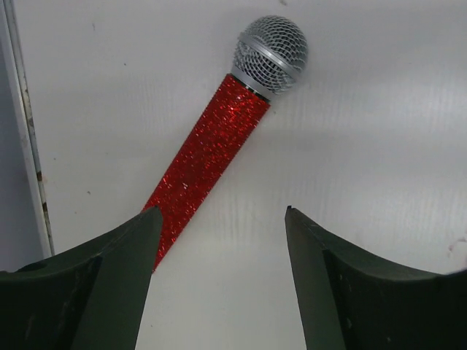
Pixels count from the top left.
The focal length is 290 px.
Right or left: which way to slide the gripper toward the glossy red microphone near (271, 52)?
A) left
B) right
B) right
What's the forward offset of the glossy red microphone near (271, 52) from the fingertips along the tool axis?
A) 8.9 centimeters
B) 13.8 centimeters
A) 8.9 centimeters
